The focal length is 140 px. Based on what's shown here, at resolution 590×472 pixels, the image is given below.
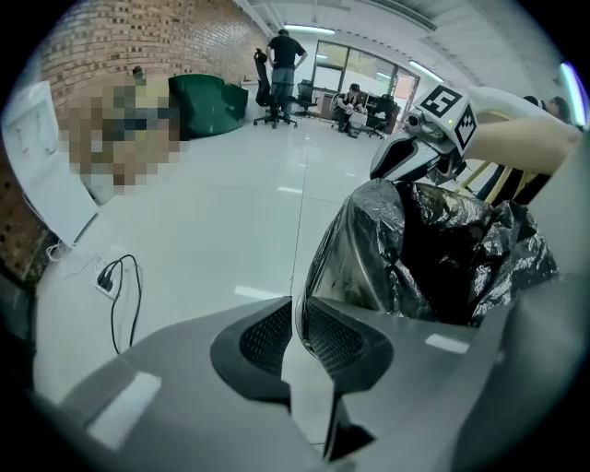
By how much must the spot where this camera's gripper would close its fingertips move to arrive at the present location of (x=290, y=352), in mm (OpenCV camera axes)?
(-23, 219, 146)

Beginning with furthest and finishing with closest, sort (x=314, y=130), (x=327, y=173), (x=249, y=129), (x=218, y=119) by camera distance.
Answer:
1. (x=314, y=130)
2. (x=249, y=129)
3. (x=218, y=119)
4. (x=327, y=173)

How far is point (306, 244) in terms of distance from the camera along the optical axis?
1.507 ft

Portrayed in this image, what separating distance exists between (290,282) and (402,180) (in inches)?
13.38

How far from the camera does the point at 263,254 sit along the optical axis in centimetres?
41.2

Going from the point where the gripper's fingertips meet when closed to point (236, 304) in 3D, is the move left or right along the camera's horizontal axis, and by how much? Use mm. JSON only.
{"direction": "left", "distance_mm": 161}

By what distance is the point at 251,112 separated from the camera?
174.7 centimetres

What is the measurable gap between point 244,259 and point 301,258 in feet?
0.564

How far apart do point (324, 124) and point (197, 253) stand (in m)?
3.364

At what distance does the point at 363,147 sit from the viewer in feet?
5.227

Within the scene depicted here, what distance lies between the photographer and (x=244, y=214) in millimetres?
512

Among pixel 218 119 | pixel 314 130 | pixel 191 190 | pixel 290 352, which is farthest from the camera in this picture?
pixel 314 130

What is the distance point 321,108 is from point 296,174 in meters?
3.941

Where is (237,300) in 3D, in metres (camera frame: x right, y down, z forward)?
(-0.152, 0.172, 0.315)

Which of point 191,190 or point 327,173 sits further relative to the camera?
point 327,173

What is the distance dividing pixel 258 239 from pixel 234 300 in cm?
20.4

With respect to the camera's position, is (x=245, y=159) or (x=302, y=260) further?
(x=245, y=159)

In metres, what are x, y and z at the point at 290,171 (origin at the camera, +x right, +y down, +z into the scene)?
(-0.041, -0.368, 0.796)

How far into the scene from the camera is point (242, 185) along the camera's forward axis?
0.636 metres

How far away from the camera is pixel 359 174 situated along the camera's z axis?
0.925 m

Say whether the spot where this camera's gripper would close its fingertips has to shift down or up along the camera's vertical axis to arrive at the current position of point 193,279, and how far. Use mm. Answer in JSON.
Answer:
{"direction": "down", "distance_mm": 80}

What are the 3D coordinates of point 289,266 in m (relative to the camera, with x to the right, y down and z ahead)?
(-0.023, 0.102, 0.399)

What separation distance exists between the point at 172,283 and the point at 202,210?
305 millimetres

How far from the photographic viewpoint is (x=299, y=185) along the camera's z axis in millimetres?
694

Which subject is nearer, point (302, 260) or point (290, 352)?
point (290, 352)

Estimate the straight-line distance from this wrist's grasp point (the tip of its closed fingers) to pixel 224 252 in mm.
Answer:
370

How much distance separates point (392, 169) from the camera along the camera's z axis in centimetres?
18.3
